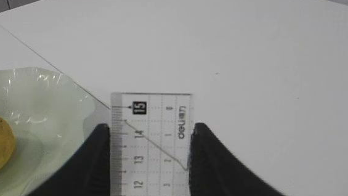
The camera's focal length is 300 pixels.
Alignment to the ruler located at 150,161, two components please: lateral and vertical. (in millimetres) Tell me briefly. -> About 1 mm right and 8 mm down.
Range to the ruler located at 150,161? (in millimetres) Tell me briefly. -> Roughly 117 mm from the viewpoint.
